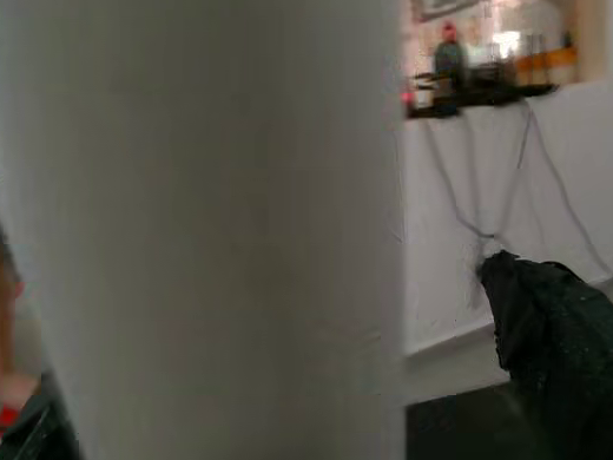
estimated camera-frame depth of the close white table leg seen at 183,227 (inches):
2.2
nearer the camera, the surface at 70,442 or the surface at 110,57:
surface at 110,57
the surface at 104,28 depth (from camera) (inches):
2.0
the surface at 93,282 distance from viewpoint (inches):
2.4
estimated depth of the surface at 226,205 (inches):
2.1
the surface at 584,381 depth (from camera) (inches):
2.7
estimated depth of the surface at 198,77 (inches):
2.0
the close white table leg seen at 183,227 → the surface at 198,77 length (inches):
0.7
